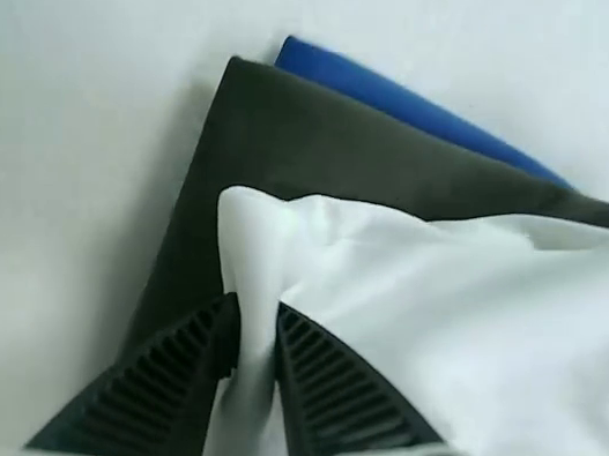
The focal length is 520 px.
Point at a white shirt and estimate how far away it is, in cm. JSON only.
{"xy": [452, 342], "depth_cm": 14.4}
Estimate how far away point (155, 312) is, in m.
0.14
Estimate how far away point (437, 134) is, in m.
0.17
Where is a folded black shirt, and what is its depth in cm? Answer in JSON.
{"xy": [279, 146], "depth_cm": 15.0}
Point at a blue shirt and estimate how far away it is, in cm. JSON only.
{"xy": [405, 105], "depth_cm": 16.9}
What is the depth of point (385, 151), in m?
0.16
